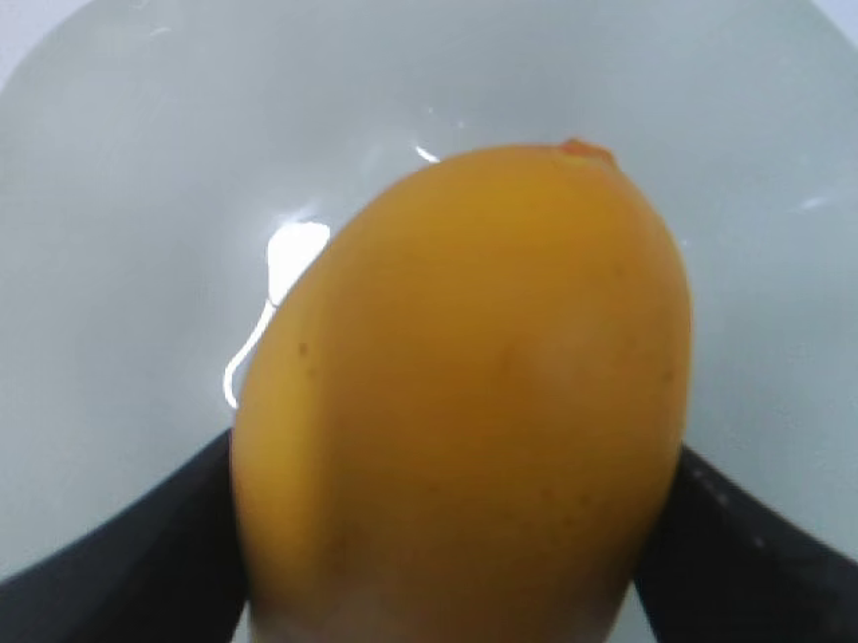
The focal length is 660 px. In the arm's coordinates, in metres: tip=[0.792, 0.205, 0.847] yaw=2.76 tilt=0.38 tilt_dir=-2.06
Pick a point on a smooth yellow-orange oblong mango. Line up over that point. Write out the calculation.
Smooth yellow-orange oblong mango: pixel (464, 401)
Spot straight below the gripper: (444, 492)
Error right in the picture: about 0.000 m
Error up in the picture: about 0.022 m
Picture right, in the arm's axes = (cos(yaw), sin(yaw)) = (cos(2.76), sin(2.76)) = (-0.928, 0.372)
Picture up, in the arm's axes = (-sin(yaw), cos(yaw)) = (-0.372, -0.928)
Move = error right * picture right + error up * picture up = 0.000 * (-0.928, 0.372) + 0.022 * (-0.372, -0.928) = (-0.008, -0.020) m
Target = tip + move = (0.792, 0.205) + (-0.008, -0.020) = (0.784, 0.185) m
Length of the move = sqrt((-0.008)^2 + (-0.020)^2) = 0.022 m
Lined up to begin with (within 0.02 m)? 0.022 >= 0.02, so no
